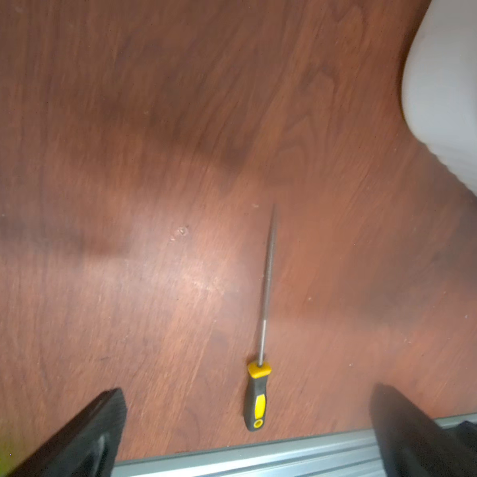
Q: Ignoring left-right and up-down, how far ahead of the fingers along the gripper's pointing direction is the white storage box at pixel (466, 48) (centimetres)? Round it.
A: Around 9 centimetres forward.
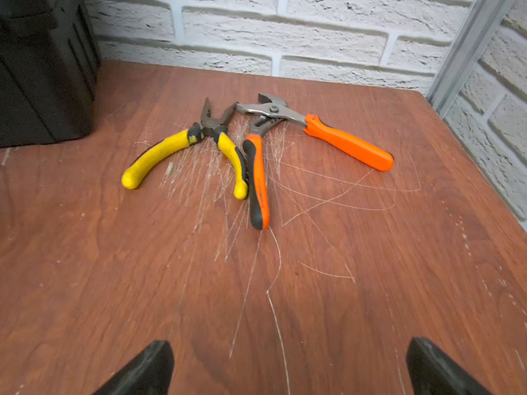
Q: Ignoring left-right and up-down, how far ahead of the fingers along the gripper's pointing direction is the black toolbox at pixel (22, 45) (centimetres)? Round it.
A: Around 15 centimetres forward.
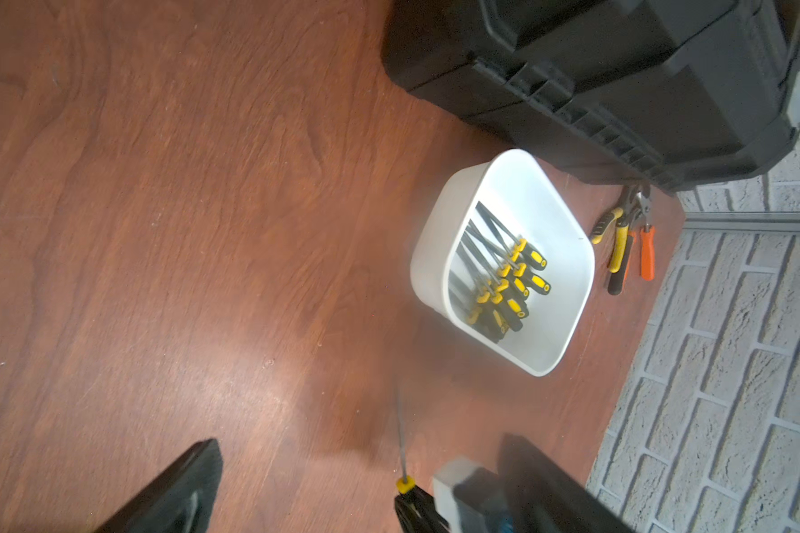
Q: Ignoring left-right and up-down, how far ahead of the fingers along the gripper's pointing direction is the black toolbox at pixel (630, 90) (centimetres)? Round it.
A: Around 19 centimetres forward.
